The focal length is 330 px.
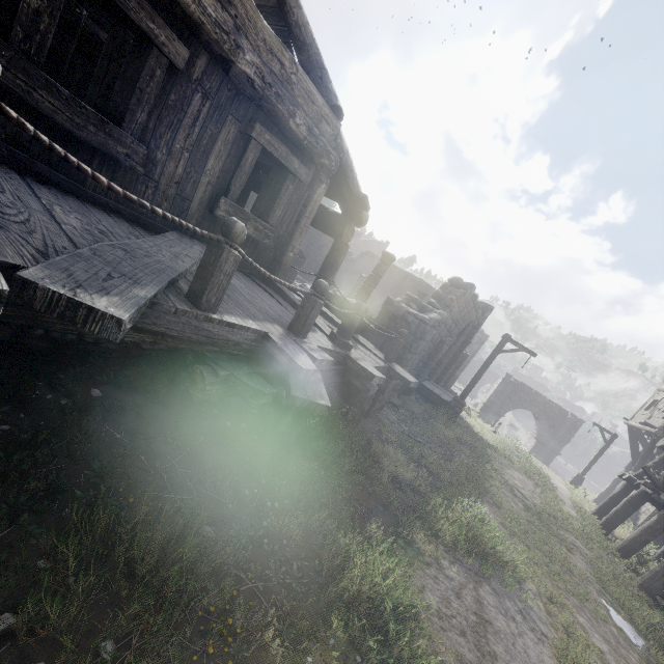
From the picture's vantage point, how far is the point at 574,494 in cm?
1733

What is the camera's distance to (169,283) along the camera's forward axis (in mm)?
2668

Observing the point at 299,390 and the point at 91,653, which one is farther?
the point at 299,390

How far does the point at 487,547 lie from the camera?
548 cm

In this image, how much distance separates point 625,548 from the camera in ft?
37.6

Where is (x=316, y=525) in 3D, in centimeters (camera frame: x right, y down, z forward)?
(-19, 250, 429)

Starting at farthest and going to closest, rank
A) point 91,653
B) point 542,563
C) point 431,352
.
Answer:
point 431,352
point 542,563
point 91,653

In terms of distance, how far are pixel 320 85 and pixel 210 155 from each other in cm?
264

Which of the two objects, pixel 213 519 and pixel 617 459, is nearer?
pixel 213 519

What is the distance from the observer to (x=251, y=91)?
14.3 ft

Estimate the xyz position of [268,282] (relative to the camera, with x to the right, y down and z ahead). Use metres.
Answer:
(-1.21, -0.93, 6.28)

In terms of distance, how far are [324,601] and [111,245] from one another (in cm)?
392

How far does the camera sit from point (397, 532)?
16.9 ft

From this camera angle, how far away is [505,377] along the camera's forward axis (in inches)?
1294

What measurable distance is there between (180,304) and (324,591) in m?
3.21

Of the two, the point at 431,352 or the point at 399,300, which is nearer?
the point at 399,300

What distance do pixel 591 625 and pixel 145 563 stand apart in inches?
298

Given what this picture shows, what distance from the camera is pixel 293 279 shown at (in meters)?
14.6

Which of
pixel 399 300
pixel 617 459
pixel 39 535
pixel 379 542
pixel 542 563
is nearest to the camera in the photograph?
pixel 39 535

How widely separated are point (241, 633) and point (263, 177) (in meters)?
9.50

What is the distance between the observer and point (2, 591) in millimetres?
2193

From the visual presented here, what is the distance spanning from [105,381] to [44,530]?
2.20m

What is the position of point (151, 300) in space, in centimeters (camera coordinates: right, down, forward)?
(-124, -22, 228)
